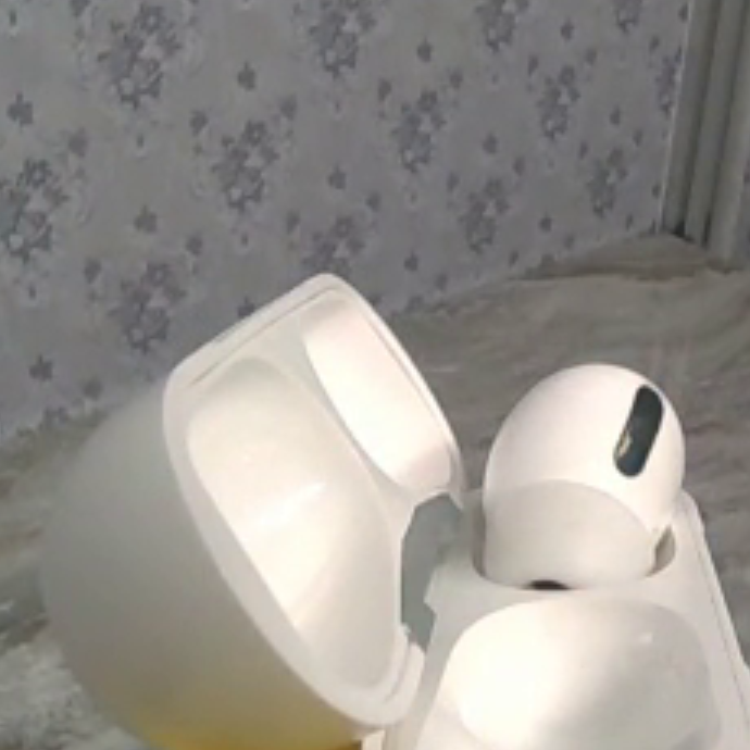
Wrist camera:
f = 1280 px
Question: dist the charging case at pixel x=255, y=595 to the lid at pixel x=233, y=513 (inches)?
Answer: 0.2 inches.

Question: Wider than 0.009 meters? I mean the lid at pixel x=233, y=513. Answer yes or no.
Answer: Yes.

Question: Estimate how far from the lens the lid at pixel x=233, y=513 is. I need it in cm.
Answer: 6.6 centimeters.

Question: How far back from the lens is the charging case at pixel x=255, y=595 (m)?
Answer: 0.063 meters.

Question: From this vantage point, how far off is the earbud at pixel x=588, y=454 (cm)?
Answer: 8.0 centimeters.

